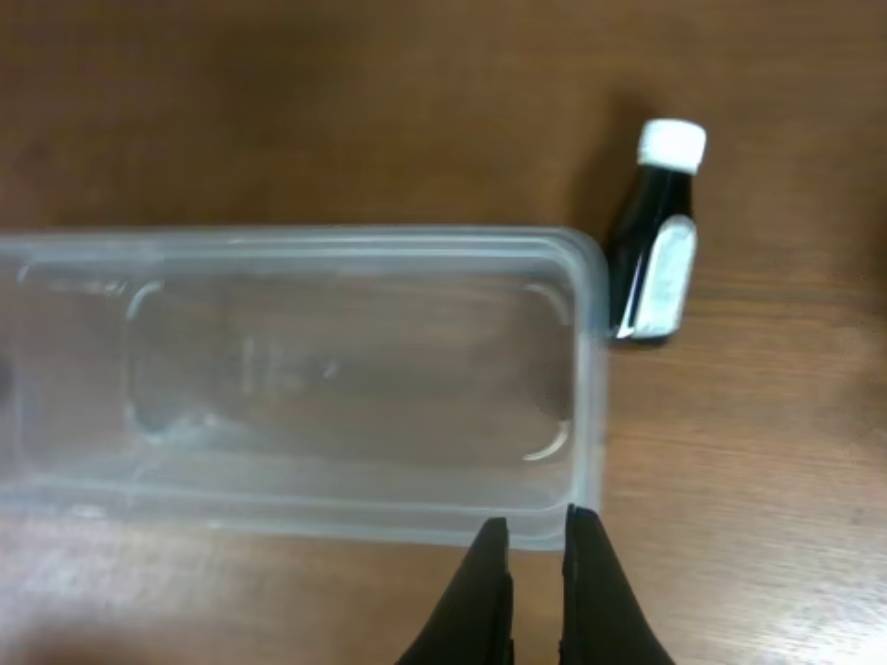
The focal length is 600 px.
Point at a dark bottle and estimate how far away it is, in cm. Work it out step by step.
Position in the image: (653, 233)
Endpoints: (643, 342), (662, 120)
Apparent span = √((662 − 643)² + (342 − 120)²) = 223 px
Actual span ≈ 11.6 cm
Depth = focal length × actual span / apparent span = 600 × 11.6 / 223 = 31.2 cm
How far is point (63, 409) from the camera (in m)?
0.393
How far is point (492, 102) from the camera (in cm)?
34.9
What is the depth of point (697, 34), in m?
0.332
